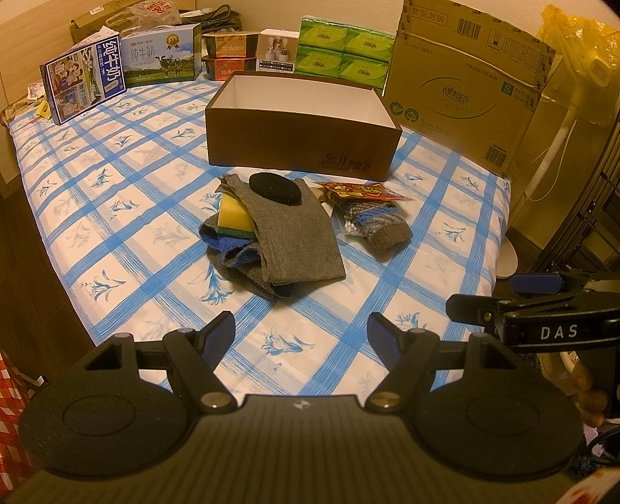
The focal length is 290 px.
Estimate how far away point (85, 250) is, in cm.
35.3
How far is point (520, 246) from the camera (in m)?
1.14
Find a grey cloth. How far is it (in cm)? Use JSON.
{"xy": [295, 237], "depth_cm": 34.9}
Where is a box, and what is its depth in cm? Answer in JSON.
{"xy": [266, 119], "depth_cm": 44.3}
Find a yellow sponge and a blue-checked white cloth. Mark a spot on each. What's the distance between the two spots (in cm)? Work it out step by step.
Yellow sponge: pixel (235, 221), depth ≈ 33.1 cm
Blue-checked white cloth: pixel (121, 184), depth ≈ 45.3 cm
Difference across the image ≈ 27.1 cm
Depth difference = 45.3 − 33.1 = 12.2 cm
Distance = √(difference across the image² + depth difference²) = √(27.1² + 12.2²) = 29.7 cm
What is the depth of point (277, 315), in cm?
33.7
